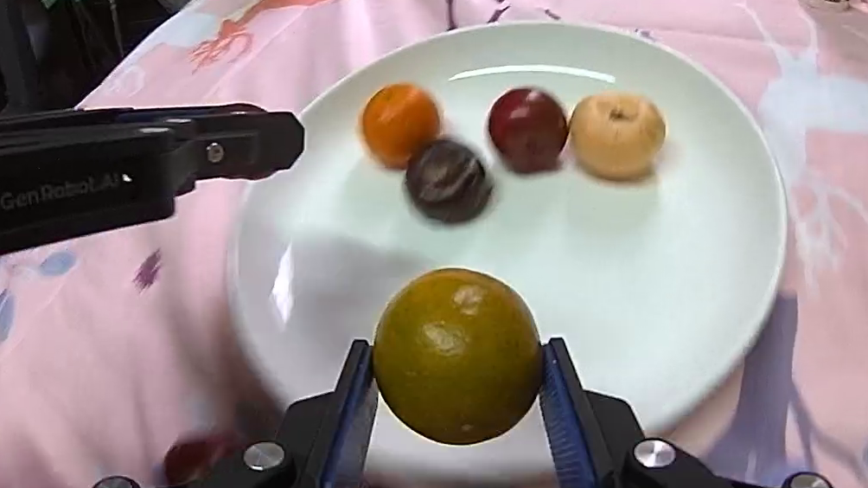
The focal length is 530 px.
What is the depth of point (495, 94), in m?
0.30
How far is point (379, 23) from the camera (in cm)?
41.3
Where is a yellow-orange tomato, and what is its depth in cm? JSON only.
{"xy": [398, 121], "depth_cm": 26.6}
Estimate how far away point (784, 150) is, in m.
0.24
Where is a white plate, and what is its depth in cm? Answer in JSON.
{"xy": [658, 277], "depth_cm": 21.4}
